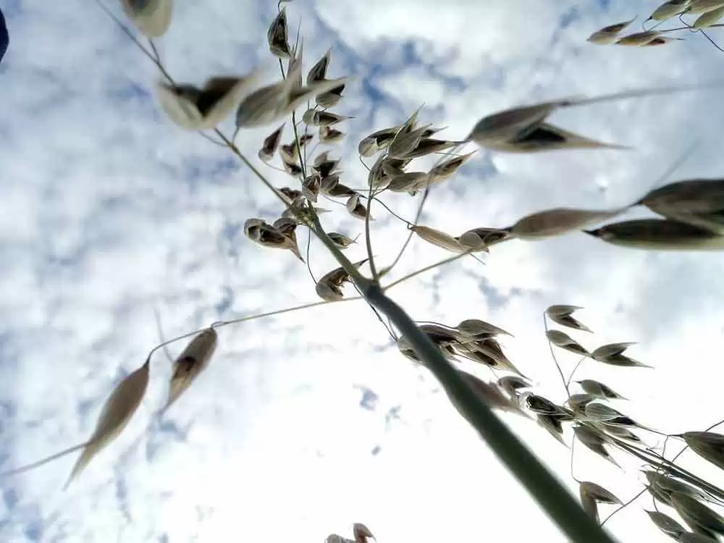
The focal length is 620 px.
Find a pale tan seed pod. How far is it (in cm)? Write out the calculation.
Position in the image: (114, 416)
Edges: (64, 489), (150, 360)
Apparent span = √((150 - 64)² + (489 - 360)²) = 155 px
Real span ≈ 2.3 cm
Distance from the camera = focal length · real span / apparent span = 620 · 2.3 / 155 = 9.2 cm
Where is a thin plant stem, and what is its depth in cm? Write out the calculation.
Position in the image: (426, 269)
Edges: (384, 287), (471, 250)
Apparent span = √((471 - 384)² + (287 - 250)²) = 95 px
Real span ≈ 1.5 cm
Distance from the camera = focal length · real span / apparent span = 620 · 1.5 / 95 = 9.8 cm
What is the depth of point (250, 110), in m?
0.090
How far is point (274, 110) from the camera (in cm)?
9.0
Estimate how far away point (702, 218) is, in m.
0.082
